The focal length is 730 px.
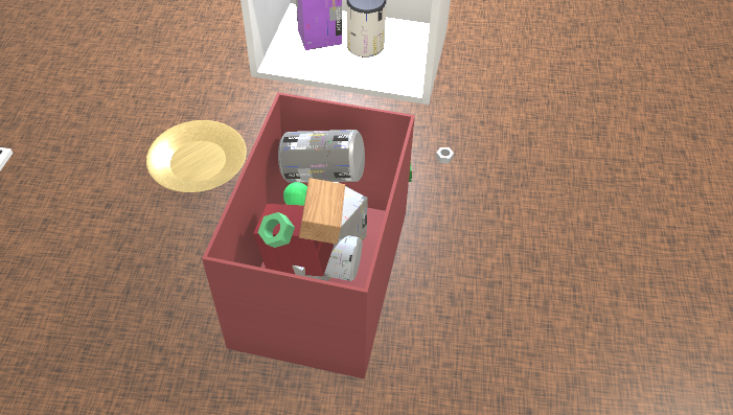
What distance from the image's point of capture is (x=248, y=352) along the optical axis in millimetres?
1020

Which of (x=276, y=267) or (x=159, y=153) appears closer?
(x=276, y=267)

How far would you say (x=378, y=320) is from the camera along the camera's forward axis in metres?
1.041

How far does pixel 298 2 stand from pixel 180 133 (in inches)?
13.48

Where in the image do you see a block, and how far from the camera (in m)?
(322, 211), 0.933 m

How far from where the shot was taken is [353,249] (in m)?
1.055

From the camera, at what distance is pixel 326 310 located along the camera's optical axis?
2.895ft

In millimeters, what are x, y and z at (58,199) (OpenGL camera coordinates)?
(-509, 14, -1193)

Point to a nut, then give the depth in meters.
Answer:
(270, 226), 0.956 meters

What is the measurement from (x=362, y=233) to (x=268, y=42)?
50.0 centimetres

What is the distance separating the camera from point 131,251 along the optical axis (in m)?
1.129

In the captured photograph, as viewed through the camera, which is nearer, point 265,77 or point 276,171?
point 276,171

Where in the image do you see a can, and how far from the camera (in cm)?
[321,156], 101.0 cm

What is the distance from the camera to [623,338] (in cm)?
104.8

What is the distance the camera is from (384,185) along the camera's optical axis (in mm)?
1138

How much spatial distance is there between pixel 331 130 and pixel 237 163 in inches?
9.22

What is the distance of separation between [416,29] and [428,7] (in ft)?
0.158

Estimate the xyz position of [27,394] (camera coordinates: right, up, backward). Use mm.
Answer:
(-458, -253, -976)

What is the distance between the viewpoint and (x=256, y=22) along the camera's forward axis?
1326 millimetres
